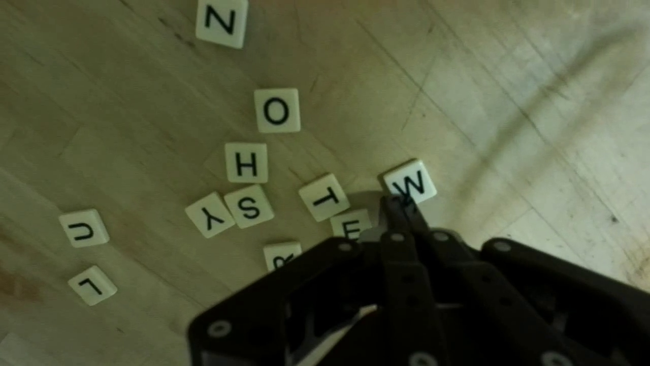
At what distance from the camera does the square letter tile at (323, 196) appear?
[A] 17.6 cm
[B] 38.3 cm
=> [A] 17.6 cm
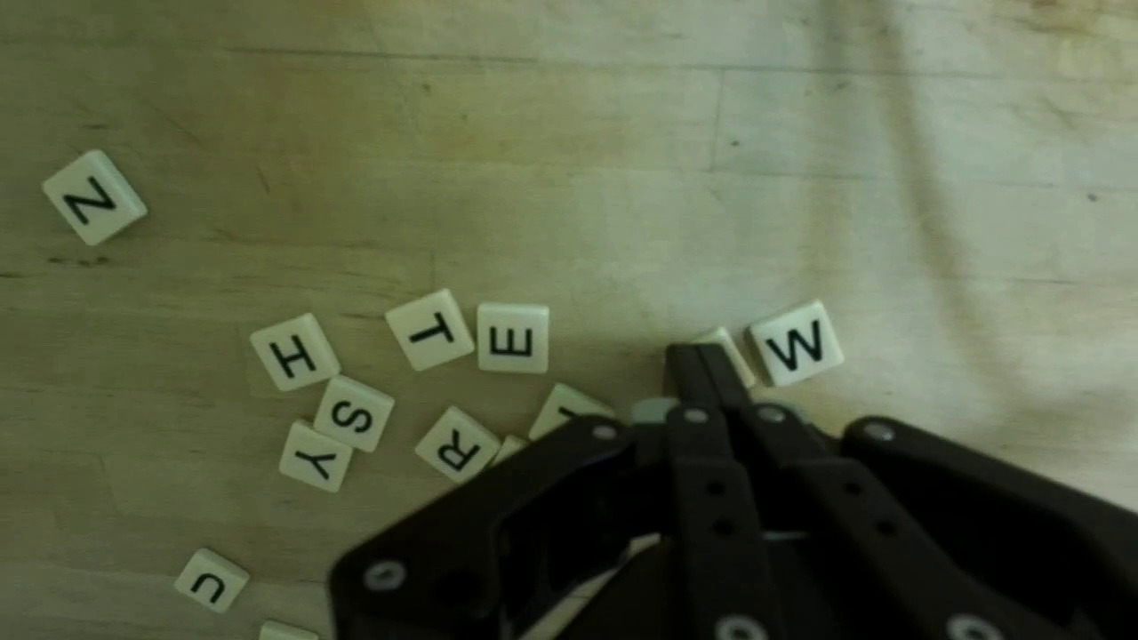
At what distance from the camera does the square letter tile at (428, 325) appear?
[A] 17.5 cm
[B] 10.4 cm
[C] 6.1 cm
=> [A] 17.5 cm
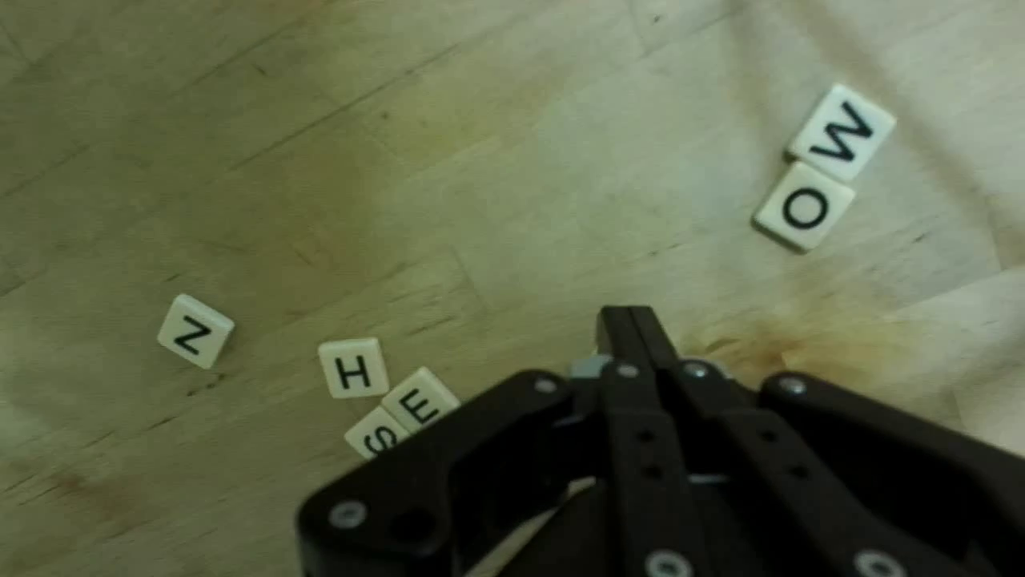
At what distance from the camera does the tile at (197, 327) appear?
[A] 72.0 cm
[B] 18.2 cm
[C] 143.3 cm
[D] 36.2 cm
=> [B] 18.2 cm
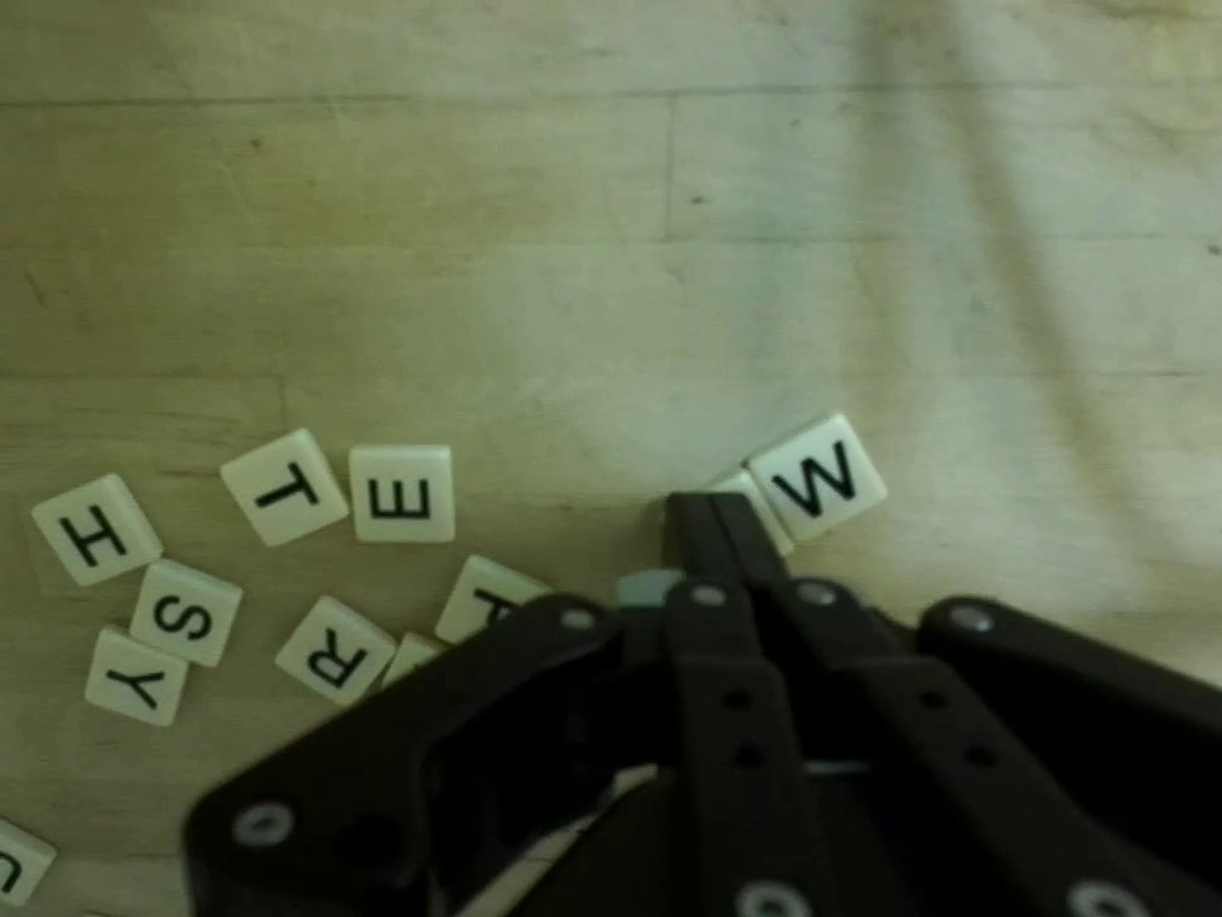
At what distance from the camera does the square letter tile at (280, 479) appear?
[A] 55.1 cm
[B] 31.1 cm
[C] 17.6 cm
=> [C] 17.6 cm
